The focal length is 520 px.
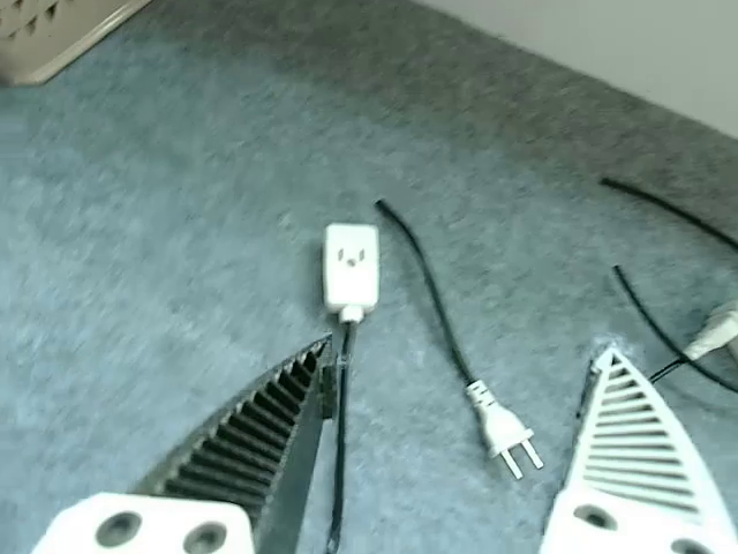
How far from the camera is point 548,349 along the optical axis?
299mm

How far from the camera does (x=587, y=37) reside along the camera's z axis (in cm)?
36.4

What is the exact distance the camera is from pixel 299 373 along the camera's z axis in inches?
4.55

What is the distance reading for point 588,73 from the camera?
0.384 meters

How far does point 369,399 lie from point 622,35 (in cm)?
29.3

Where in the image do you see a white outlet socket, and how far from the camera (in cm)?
(349,267), 28.5 cm

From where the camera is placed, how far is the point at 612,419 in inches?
3.74

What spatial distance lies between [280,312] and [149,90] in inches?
7.06

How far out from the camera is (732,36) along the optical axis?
315 mm

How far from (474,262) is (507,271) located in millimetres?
21

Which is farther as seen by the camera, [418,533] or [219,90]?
[219,90]

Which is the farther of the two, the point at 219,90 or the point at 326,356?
the point at 219,90

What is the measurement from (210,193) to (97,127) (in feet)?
0.285

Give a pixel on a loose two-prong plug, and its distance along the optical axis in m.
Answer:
[504,427], 0.269 m

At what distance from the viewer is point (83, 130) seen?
32.9cm

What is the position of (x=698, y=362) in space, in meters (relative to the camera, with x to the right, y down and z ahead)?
(0.190, 0.050, 0.303)

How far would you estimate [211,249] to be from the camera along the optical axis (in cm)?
30.5

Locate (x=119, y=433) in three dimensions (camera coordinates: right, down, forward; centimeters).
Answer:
(-12.6, 7.9, 26.4)

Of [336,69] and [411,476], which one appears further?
[336,69]
